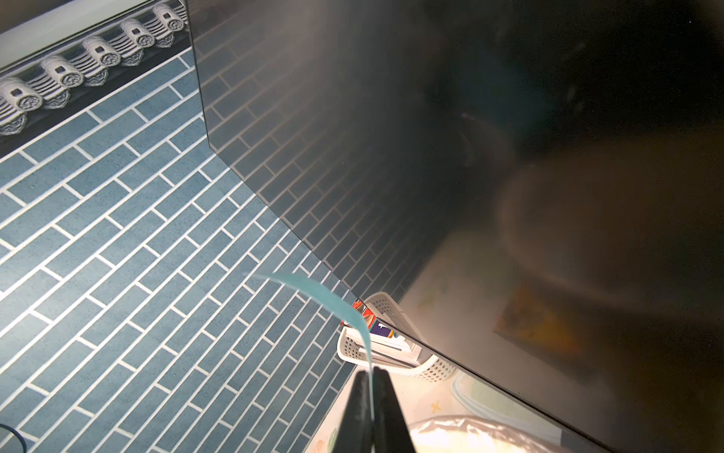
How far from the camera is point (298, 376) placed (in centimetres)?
70.6

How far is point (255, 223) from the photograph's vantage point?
673mm

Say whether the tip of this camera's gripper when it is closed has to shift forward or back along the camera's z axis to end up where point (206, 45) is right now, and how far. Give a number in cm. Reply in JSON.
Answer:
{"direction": "forward", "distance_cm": 3.6}

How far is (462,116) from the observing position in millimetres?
70

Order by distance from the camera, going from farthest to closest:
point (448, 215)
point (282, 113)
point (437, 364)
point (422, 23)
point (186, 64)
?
point (186, 64) > point (437, 364) > point (282, 113) > point (448, 215) > point (422, 23)

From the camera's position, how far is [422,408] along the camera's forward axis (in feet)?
1.569

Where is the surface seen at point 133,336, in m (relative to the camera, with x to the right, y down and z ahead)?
(-0.492, 0.204, 0.540)

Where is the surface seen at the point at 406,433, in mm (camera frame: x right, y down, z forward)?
(11, 46, 63)

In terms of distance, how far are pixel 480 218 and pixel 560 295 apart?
0.126ft

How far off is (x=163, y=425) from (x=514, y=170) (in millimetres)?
801

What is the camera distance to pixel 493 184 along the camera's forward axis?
79 millimetres

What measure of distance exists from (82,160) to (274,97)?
659mm

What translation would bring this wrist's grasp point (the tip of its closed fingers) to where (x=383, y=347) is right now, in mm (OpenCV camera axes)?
(40, 174, 443)

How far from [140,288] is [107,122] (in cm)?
33.6

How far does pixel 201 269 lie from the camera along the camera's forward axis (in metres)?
0.607

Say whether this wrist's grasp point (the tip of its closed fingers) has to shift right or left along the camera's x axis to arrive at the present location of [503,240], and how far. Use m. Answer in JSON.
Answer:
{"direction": "right", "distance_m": 0.050}

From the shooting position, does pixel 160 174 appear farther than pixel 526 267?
Yes

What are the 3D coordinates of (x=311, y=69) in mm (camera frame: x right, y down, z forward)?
(-20, -58, 96)

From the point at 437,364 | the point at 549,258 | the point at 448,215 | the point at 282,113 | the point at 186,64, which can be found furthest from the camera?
the point at 186,64

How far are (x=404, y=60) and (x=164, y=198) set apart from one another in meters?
0.693

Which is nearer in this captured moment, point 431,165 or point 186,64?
point 431,165

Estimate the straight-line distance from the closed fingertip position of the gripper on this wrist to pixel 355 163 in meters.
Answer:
0.087

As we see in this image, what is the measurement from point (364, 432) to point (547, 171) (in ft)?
0.246

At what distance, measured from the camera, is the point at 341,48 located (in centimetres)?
8.0

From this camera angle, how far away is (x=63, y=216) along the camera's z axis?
0.498m

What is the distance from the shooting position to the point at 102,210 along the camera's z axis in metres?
0.526
